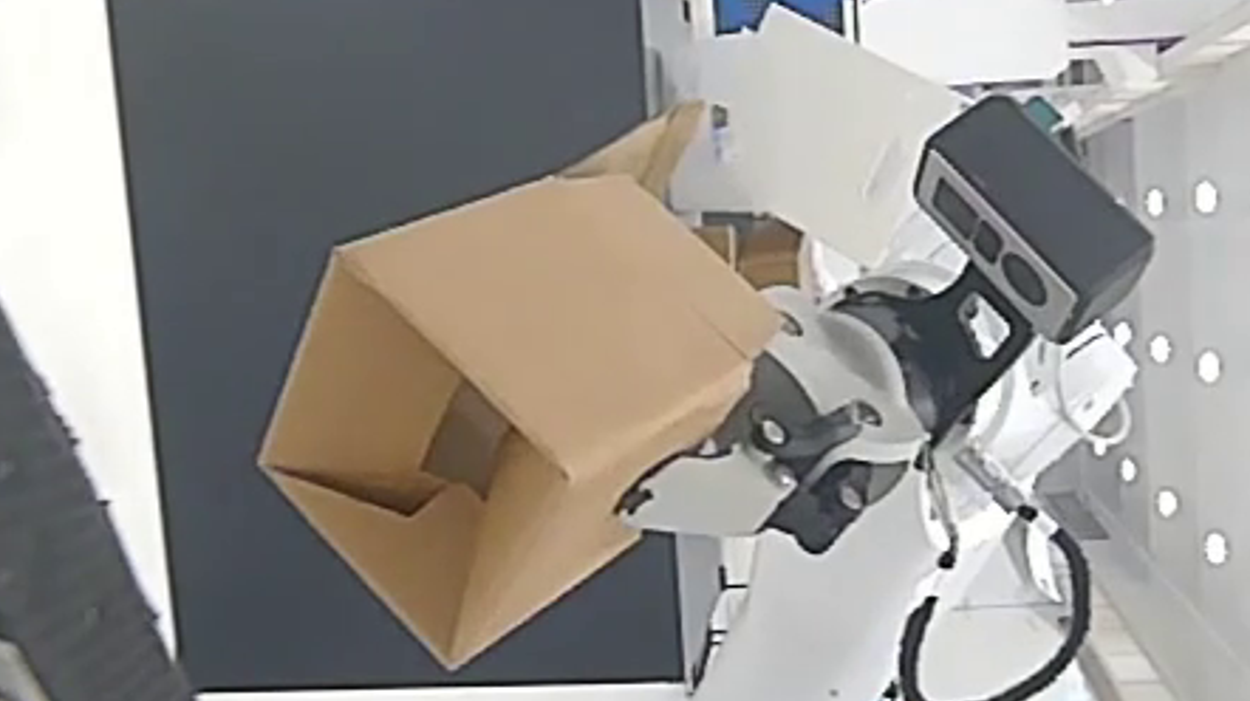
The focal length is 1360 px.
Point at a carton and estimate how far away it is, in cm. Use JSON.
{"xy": [504, 360], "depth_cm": 31.0}
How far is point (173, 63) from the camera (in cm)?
132.3
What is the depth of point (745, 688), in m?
0.618
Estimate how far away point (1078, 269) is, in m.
0.368
